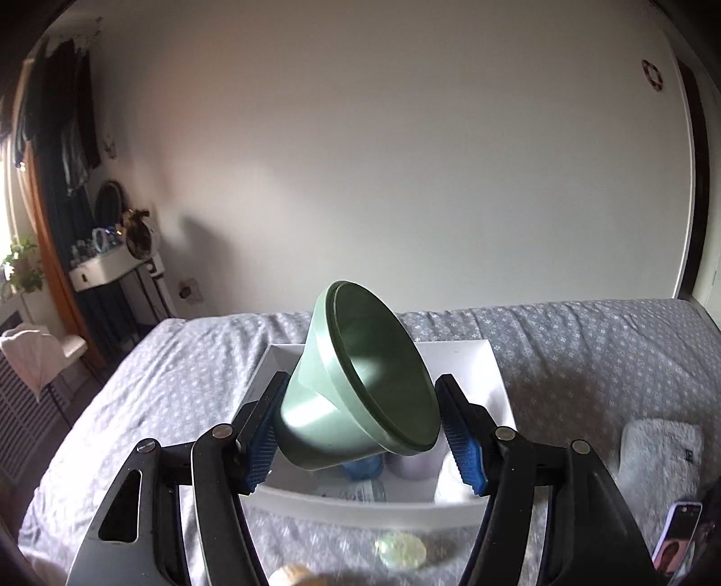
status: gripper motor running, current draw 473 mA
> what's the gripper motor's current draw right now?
the gripper motor is drawing 473 mA.
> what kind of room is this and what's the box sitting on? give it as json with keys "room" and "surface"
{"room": "bedroom", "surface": "bed with a grey patterned cover"}
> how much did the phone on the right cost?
the photo can't tell me what the phone cost.
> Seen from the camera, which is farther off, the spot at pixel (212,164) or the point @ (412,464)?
the spot at pixel (212,164)
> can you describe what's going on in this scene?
a black gripper is holding a green cup-like container over an open white box that has a few items in it. the box is on a bed with a grey patterned cover, and a phone and a fluffy grey cloth are off to the right. behind it there's a plain pale wall, with a small white table and a chair over to the left.
